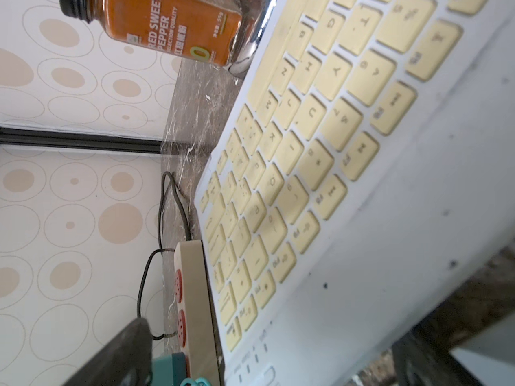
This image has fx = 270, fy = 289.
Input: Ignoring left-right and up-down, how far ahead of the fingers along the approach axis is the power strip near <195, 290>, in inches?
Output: 6.6 inches
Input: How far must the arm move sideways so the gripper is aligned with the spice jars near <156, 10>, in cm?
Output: 7.2 centimeters left
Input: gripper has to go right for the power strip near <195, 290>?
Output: No
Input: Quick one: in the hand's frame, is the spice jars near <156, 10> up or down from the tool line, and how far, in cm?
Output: 9.6 centimeters up
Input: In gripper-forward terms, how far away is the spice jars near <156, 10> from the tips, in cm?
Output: 12.9 centimeters
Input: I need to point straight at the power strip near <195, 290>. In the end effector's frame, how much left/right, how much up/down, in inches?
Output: 3.6 inches left, 6.7 inches down
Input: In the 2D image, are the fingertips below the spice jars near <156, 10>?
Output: Yes
